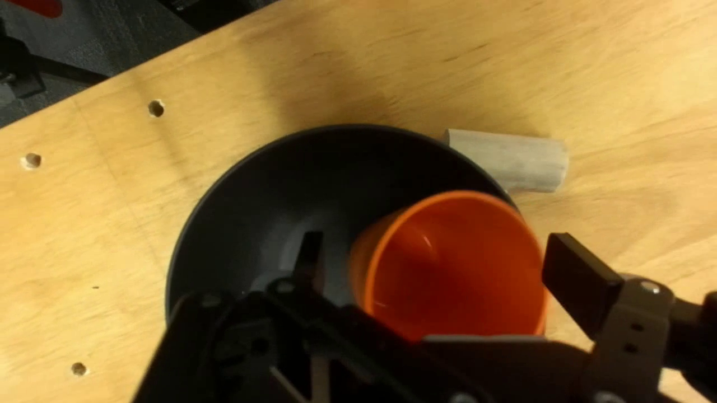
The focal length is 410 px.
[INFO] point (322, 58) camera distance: 235 mm
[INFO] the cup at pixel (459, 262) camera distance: 223 mm
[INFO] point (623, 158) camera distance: 240 mm
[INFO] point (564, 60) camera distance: 233 mm
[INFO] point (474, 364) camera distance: 88 mm
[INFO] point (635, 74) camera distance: 234 mm
